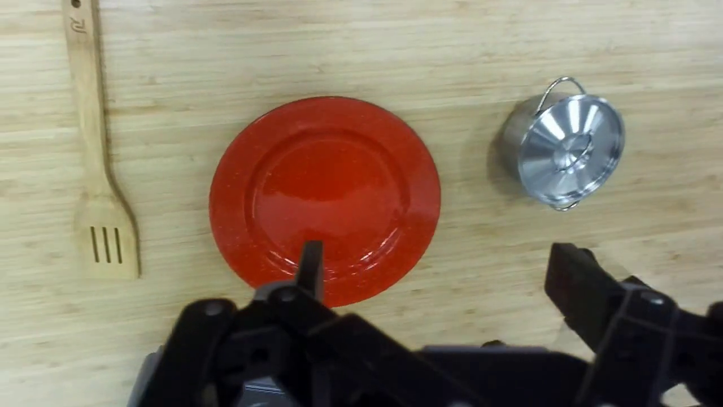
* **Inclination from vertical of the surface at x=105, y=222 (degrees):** 83
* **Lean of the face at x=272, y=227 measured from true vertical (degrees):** 87
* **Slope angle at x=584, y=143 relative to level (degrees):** 1
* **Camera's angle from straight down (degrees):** 27
